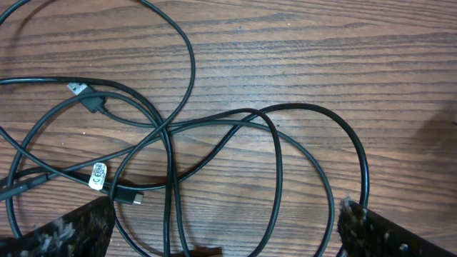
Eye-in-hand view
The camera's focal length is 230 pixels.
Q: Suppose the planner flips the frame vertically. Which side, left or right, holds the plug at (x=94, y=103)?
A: left
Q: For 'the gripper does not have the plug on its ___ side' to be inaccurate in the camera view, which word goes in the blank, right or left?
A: left
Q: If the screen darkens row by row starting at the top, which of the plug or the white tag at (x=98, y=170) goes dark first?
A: the plug
